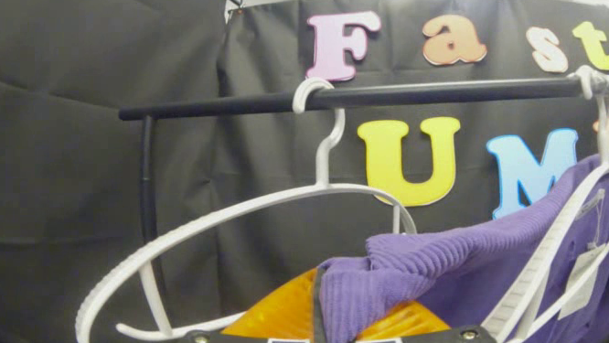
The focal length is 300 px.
Point 366,160 has a depth from the camera of 92cm.
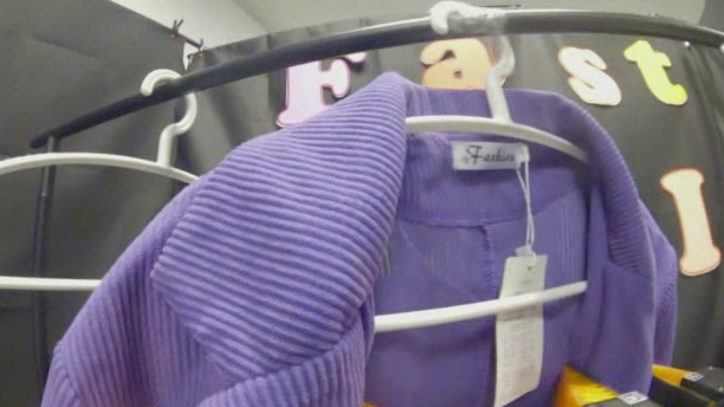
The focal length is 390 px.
Point 291,337 has a depth from the camera of 10cm.
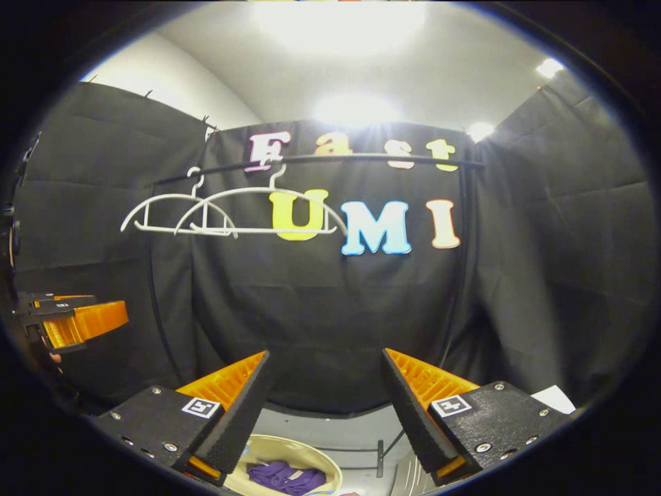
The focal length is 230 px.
Point 244,151 has a depth from the camera of 115cm.
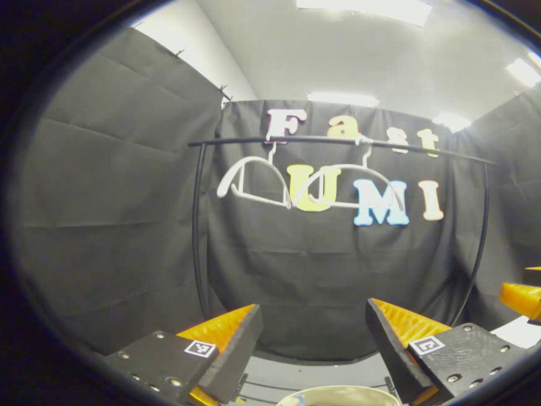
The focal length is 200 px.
The rail at 337,139 has a depth from the camera of 44cm.
